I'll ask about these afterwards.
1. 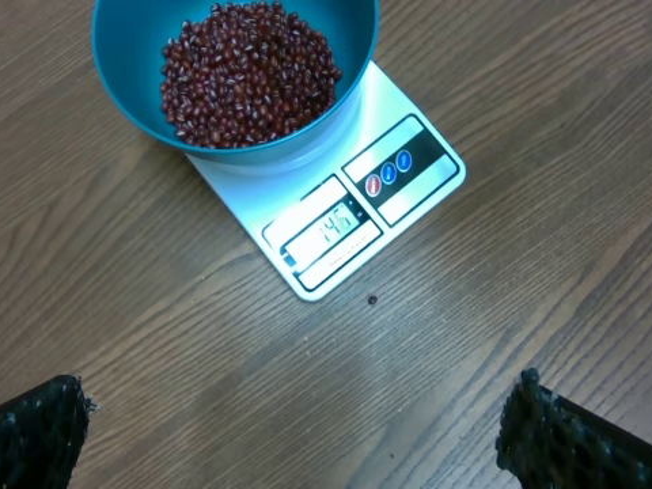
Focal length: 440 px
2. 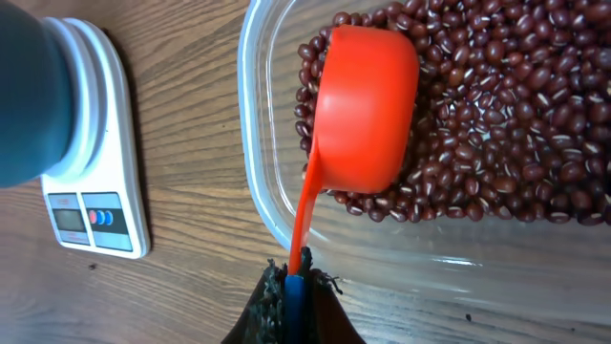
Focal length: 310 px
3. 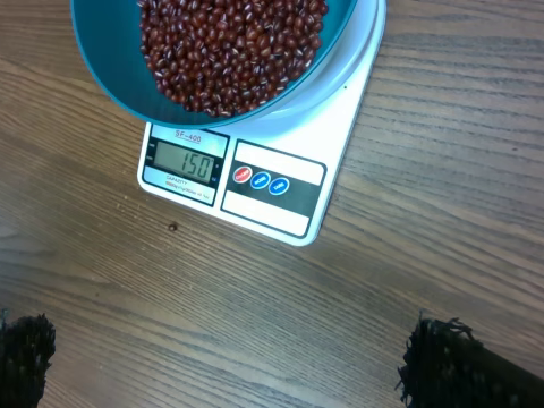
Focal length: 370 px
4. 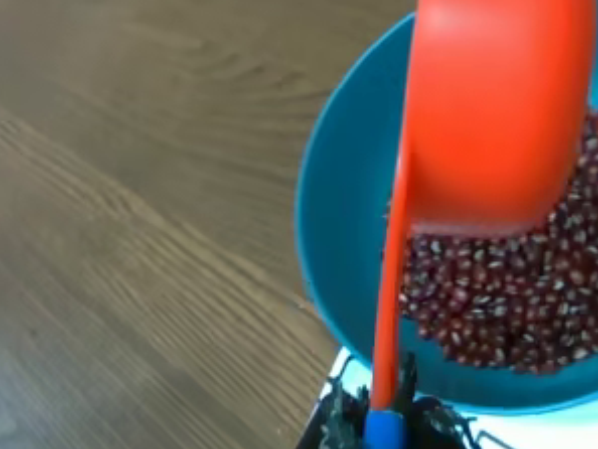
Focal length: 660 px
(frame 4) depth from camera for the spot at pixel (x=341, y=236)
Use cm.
27.3 cm

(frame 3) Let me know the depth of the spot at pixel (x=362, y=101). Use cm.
26.6 cm

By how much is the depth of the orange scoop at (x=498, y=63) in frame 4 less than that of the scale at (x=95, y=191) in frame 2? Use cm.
18.3 cm

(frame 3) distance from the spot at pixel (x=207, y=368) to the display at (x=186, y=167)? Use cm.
16.7 cm

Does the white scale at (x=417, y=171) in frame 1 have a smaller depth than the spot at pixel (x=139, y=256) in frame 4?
yes

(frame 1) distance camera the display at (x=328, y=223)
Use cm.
31.0 cm

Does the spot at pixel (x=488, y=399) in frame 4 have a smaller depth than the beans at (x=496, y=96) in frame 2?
no

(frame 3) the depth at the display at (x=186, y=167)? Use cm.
28.3 cm

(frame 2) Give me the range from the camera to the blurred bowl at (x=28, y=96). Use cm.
21.2 cm

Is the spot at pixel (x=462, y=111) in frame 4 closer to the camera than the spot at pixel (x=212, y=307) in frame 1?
yes

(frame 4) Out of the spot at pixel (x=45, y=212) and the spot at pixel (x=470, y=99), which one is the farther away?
the spot at pixel (x=45, y=212)

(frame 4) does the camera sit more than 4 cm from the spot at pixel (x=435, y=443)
yes

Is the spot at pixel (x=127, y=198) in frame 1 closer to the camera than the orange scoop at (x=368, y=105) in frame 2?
no

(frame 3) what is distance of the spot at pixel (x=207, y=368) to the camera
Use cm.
30.1 cm

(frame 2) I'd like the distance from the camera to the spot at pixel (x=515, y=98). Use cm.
12.0 cm

